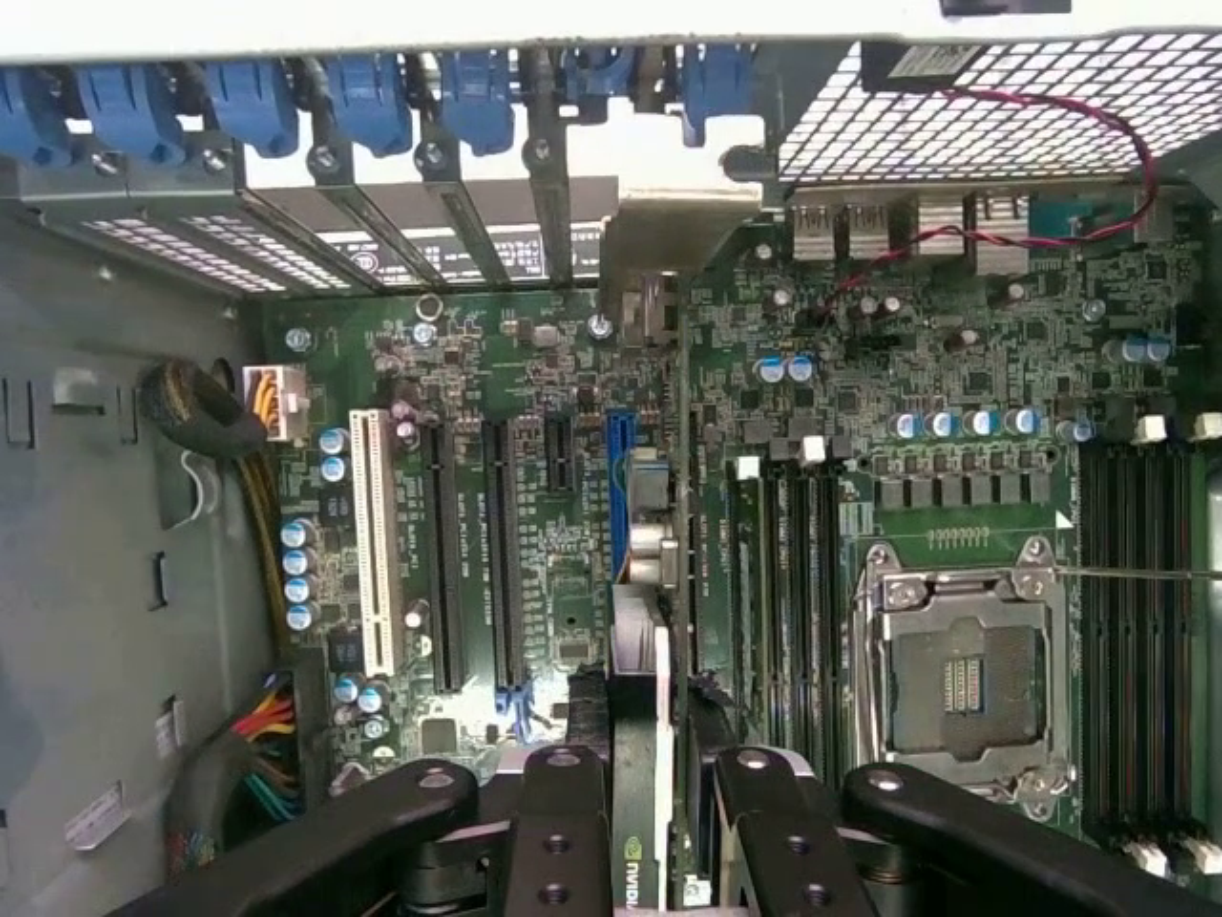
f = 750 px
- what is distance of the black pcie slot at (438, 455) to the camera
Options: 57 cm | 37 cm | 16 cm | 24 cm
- 24 cm
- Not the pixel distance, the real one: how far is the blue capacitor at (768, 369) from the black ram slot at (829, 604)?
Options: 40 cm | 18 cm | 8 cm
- 8 cm
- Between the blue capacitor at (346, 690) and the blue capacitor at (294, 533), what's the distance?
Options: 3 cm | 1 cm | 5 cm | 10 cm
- 5 cm
